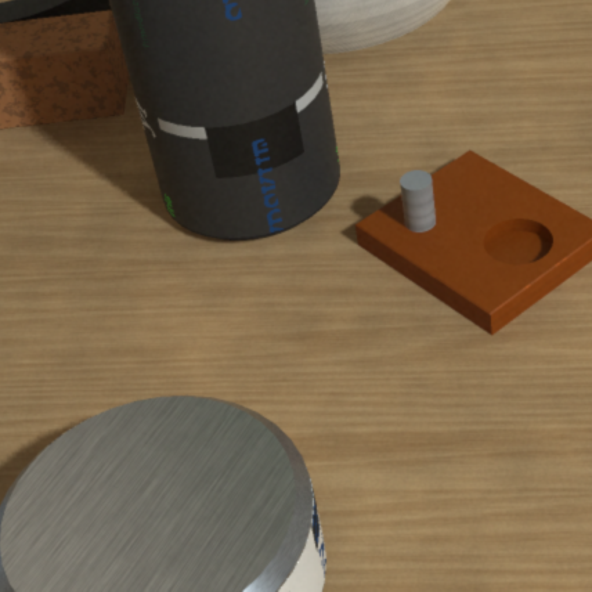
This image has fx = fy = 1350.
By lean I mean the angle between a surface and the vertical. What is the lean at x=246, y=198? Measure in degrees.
0 deg
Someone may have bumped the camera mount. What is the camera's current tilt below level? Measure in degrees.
43 deg
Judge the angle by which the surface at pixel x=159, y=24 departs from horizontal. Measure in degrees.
90 deg
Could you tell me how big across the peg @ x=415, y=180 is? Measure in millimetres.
11 millimetres
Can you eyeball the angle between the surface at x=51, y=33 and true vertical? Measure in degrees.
90 deg
